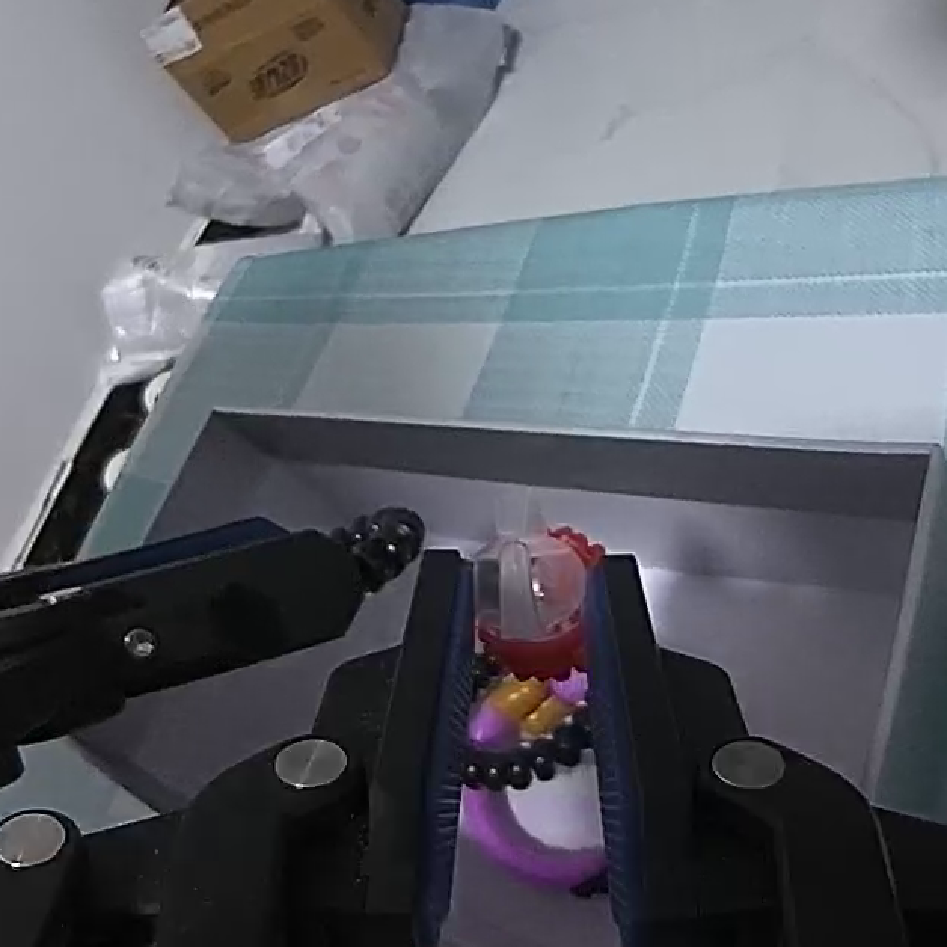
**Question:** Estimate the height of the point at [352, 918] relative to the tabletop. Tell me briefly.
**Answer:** Measured up from the tabletop, the point at [352, 918] is at 12.5cm.

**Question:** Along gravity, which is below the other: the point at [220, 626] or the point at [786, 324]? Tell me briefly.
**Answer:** The one that's lower is the point at [786, 324].

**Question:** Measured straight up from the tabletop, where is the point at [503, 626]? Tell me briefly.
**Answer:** Relative to the tabletop, the height of the point at [503, 626] is 8.3cm.

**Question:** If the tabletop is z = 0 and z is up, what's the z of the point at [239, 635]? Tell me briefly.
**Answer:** Measured up from the tabletop, the point at [239, 635] is at 9.5cm.

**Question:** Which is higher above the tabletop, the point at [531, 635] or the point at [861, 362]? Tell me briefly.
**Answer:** Of the point at [531, 635] and the point at [861, 362], the point at [531, 635] is higher.

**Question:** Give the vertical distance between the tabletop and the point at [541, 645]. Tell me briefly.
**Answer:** Relative to the tabletop, the height of the point at [541, 645] is 7.9cm.

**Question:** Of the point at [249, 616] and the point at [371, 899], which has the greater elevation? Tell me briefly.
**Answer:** The one that's higher is the point at [371, 899].

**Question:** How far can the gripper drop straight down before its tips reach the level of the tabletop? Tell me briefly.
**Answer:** The fingertips are 8.1cm off the tabletop.

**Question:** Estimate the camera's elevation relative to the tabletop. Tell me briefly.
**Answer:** The lens's height over the tabletop is 18.8cm.

